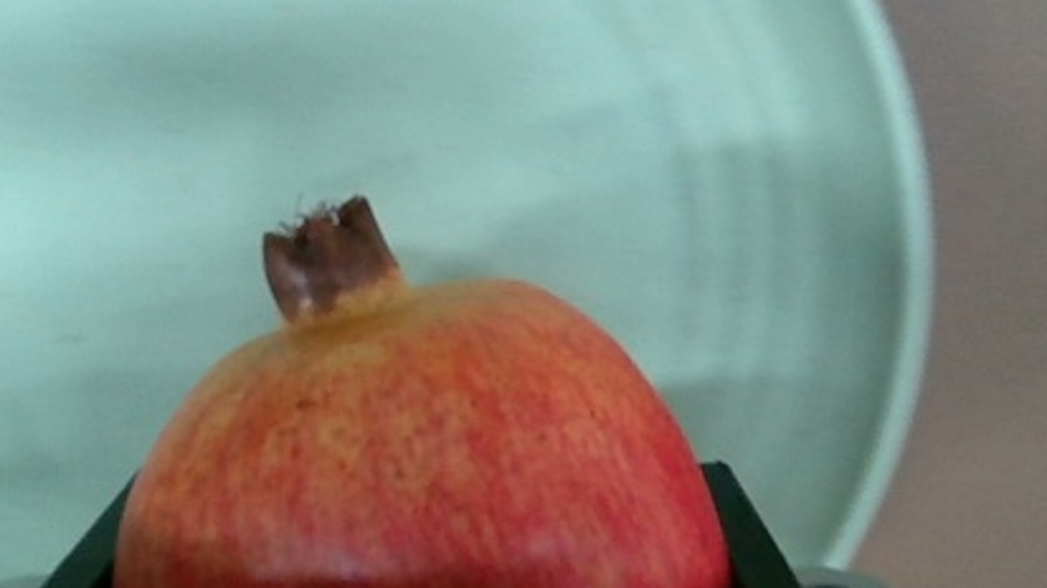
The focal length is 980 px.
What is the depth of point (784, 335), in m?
0.174
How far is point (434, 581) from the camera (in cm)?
9.9
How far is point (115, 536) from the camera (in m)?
0.134
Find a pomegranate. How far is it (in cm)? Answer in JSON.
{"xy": [424, 538], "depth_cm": 10.1}
